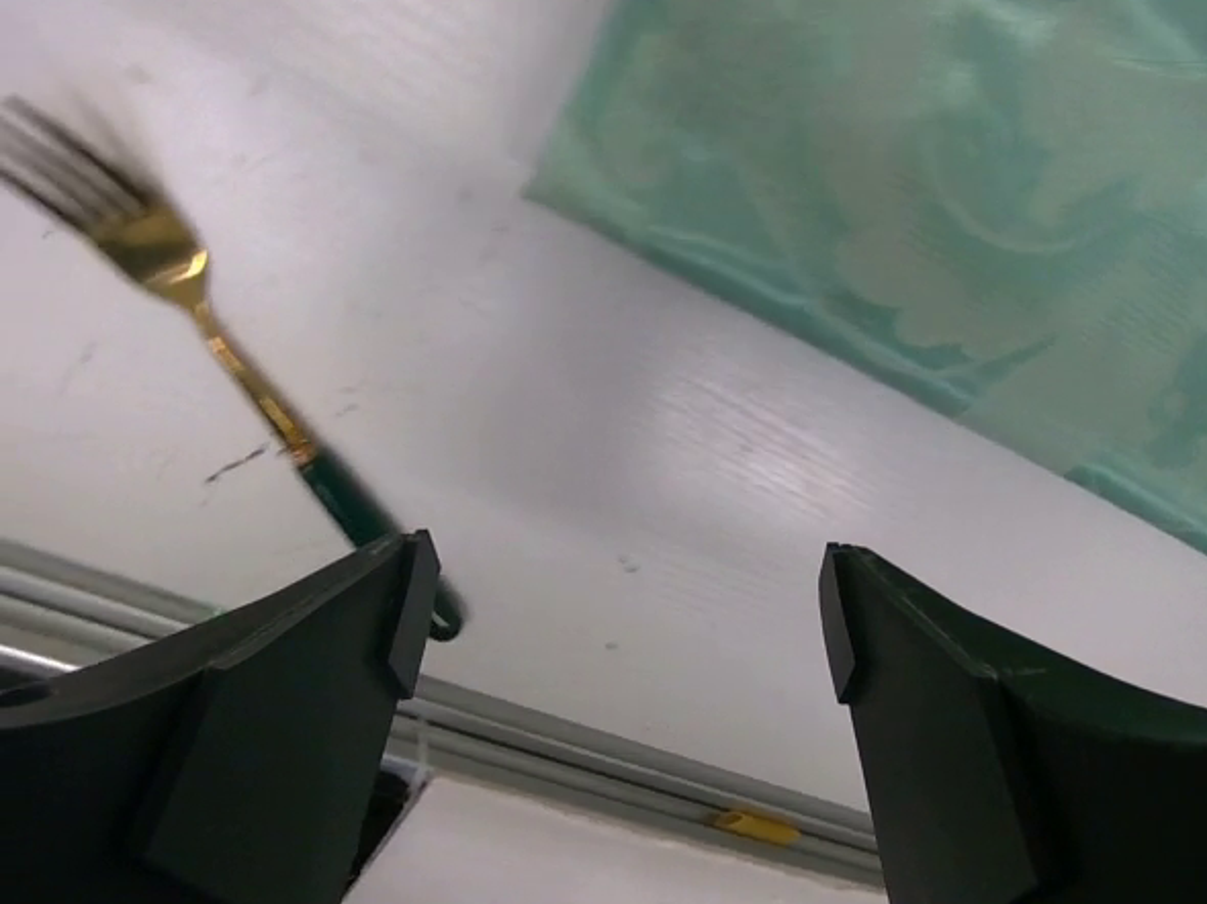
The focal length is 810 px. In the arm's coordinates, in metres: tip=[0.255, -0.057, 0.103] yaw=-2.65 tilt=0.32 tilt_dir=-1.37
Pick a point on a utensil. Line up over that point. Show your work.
Utensil: at (111, 205)
Spot straight below the gripper: (604, 347)
Gap right in the image ≈ -0.121 m
Gap up in the image ≈ 0.042 m
Image right, in the arm's axes = (cos(yaw), sin(yaw)) = (cos(-2.65), sin(-2.65)) = (-0.882, -0.472)
Image up, in the arm's axes = (-sin(yaw), cos(yaw)) = (0.472, -0.882)
Move = gap right * image right + gap up * image up = -0.121 * (-0.882, -0.472) + 0.042 * (0.472, -0.882) = (0.127, 0.020) m
New position = tip + move = (0.255, -0.057) + (0.127, 0.020) = (0.382, -0.037) m
Length of the move = sqrt(0.127^2 + 0.020^2) = 0.129 m
Lined up before the move (within 0.02 m)? 0.129 >= 0.02, so no
